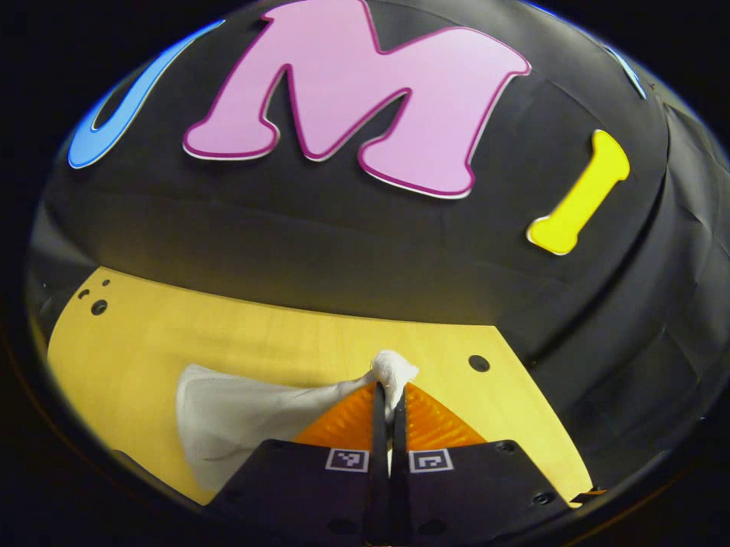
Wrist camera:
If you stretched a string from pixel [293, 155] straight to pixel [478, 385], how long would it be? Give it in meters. Close to 0.506 m.
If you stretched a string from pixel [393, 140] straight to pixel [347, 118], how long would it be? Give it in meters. Close to 0.057 m.
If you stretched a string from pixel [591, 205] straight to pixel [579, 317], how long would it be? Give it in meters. Close to 0.390 m.
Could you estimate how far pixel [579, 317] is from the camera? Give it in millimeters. It's about 473 mm away.
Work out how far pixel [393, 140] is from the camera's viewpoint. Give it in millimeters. It's 227 mm away.
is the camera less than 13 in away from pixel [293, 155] yes
